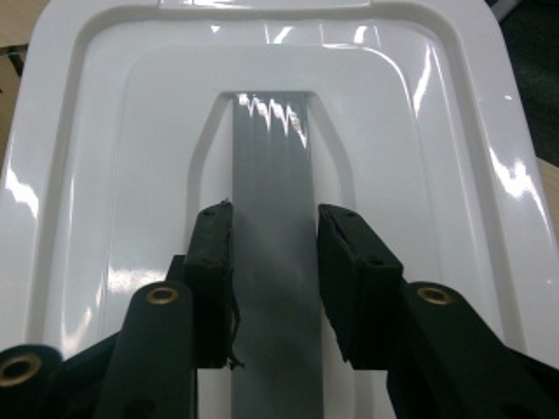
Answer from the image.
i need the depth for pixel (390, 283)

~0.076 m

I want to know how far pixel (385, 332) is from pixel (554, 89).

~1.638 m

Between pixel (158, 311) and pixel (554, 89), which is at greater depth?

pixel (554, 89)

